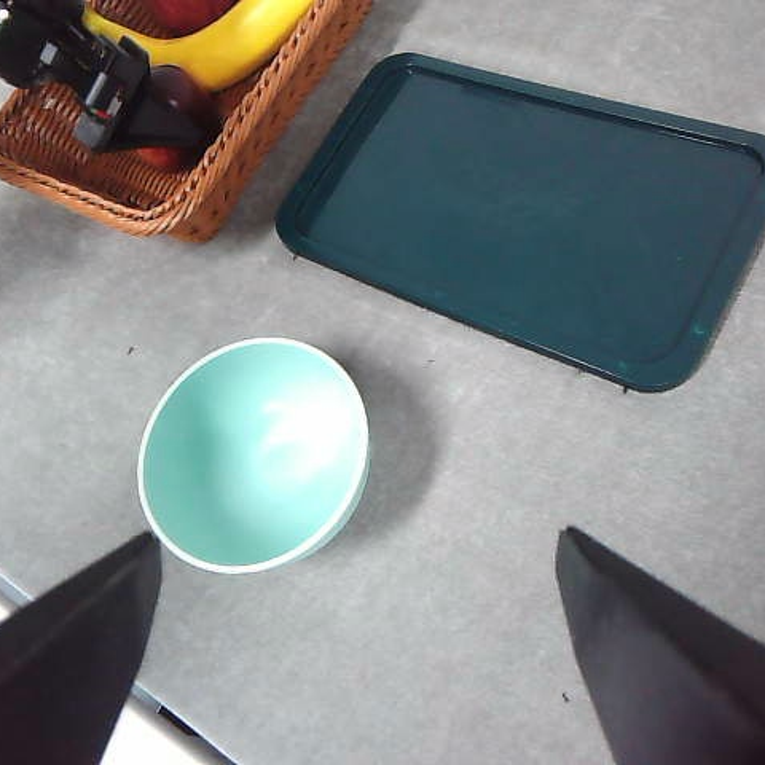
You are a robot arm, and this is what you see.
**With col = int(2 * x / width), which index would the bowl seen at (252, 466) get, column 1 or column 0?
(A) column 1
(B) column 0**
B

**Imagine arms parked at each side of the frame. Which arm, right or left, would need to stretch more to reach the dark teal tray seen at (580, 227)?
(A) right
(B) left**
B

